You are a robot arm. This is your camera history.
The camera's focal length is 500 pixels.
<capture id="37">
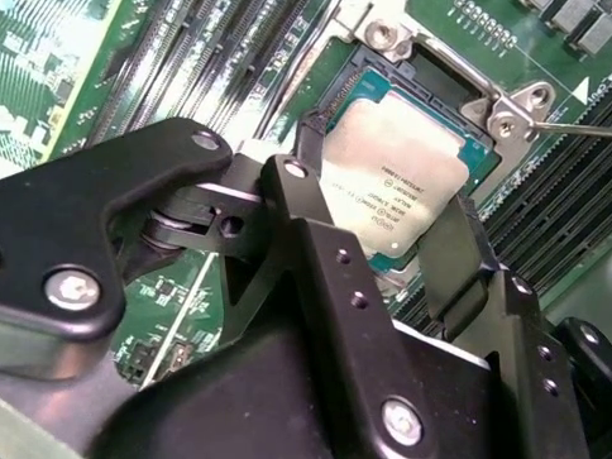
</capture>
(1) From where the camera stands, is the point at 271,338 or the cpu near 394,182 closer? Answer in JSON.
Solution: {"value": "point at 271,338"}
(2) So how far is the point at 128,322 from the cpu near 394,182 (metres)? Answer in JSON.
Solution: {"value_m": 0.114}
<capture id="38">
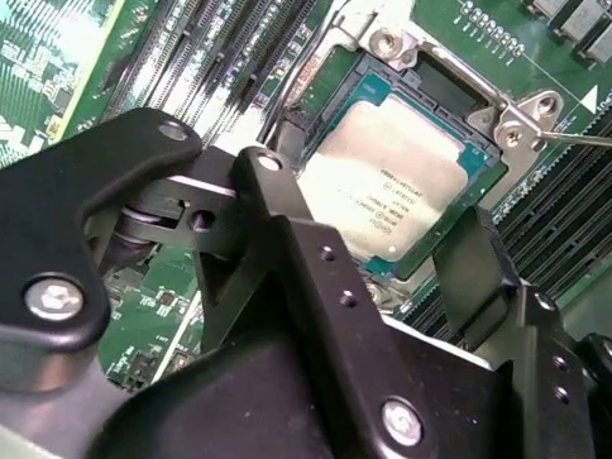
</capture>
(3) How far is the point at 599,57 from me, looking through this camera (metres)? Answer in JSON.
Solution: {"value_m": 0.128}
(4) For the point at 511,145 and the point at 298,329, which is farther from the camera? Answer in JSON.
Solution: {"value": "point at 511,145"}
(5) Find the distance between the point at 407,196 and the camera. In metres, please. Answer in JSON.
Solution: {"value_m": 0.149}
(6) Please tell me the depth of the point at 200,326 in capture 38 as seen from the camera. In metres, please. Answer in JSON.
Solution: {"value_m": 0.187}
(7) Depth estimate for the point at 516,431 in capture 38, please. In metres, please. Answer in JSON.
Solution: {"value_m": 0.077}
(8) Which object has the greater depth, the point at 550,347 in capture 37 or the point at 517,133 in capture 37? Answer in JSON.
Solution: {"value": "point at 517,133 in capture 37"}
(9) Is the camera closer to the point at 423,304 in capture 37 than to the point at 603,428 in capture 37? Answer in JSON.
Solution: {"value": false}
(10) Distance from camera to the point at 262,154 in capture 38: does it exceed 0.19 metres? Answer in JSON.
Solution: {"value": false}
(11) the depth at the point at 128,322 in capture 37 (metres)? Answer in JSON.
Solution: {"value_m": 0.192}
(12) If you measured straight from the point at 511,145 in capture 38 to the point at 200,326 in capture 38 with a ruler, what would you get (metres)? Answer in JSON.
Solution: {"value_m": 0.124}
